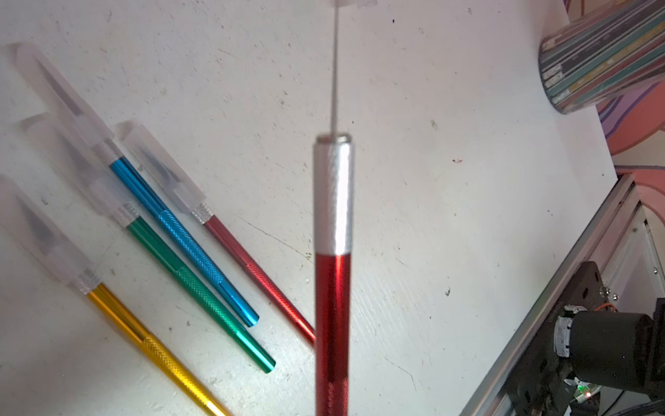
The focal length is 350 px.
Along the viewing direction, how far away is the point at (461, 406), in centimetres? 25.2 centimetres
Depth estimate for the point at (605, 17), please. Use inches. 13.8 inches
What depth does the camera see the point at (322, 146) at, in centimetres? 6.4 centimetres
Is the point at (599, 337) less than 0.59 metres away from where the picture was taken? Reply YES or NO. YES
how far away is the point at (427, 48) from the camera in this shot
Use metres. 0.291 metres
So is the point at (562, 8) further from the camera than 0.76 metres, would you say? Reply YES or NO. NO
